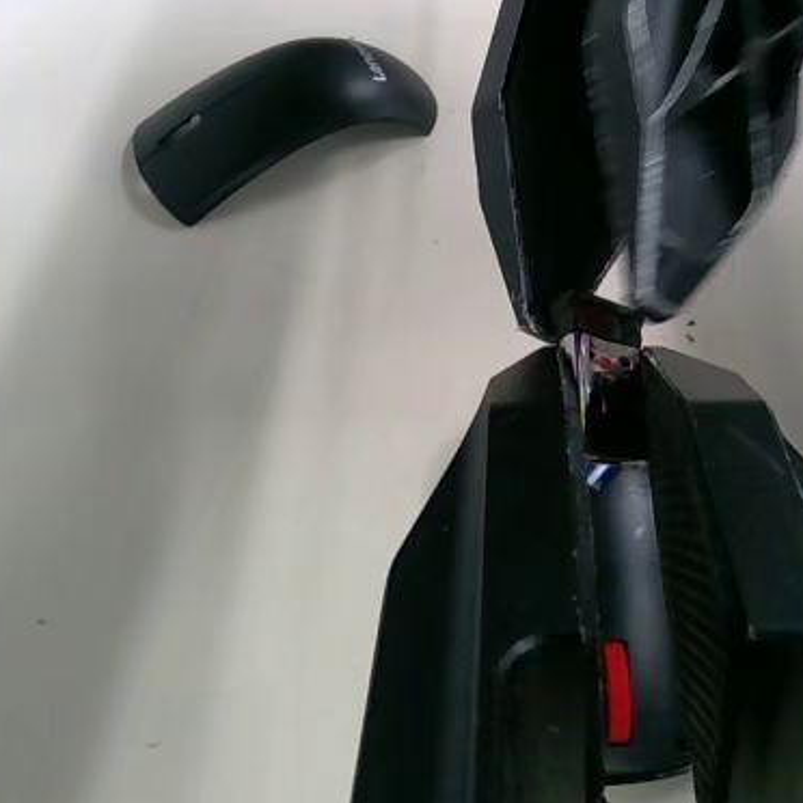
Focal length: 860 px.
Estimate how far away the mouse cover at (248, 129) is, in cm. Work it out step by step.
True size ~ 10.5 cm
Edges: (138, 172), (408, 68)
Size in the image = sqrt((408 - 138)**2 + (172 - 68)**2) = 289 px
Depth = focal length * true size / size in the image = 860 * 10.5 / 289 = 31.2 cm
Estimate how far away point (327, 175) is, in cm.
31.2
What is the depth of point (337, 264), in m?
0.287
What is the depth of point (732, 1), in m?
0.090
